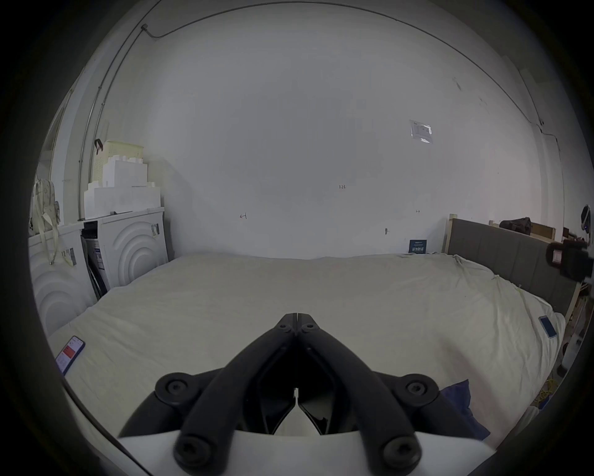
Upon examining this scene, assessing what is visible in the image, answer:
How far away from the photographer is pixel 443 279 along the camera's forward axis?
682 mm

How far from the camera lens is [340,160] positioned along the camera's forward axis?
1.050 m

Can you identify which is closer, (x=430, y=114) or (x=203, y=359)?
(x=203, y=359)

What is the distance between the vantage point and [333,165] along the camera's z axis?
3.466 feet

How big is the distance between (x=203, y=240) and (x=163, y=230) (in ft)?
1.026

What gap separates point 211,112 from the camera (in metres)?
0.964

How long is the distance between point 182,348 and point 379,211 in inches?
49.31

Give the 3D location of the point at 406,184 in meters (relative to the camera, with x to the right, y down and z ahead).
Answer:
(0.786, -0.392, 1.073)

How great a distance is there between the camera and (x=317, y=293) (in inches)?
26.41

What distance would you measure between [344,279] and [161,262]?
1185mm

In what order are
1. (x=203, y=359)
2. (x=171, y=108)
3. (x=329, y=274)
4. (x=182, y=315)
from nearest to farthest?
(x=203, y=359)
(x=182, y=315)
(x=329, y=274)
(x=171, y=108)

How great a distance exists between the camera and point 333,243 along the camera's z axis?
1.161m

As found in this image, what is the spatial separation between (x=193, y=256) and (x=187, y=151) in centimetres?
76.7

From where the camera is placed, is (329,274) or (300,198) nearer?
(329,274)

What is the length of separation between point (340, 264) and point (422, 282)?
0.467m

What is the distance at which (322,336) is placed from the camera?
0.081m

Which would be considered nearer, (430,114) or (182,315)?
(182,315)

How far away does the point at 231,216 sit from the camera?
1.131 m

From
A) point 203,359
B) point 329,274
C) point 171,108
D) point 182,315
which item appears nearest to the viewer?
point 203,359

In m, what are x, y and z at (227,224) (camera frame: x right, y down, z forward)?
(-0.481, -0.095, 1.142)

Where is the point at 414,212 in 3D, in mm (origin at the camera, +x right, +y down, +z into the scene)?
(869, -193, 1115)

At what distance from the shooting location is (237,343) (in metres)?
0.389

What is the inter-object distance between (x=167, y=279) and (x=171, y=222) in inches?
26.53
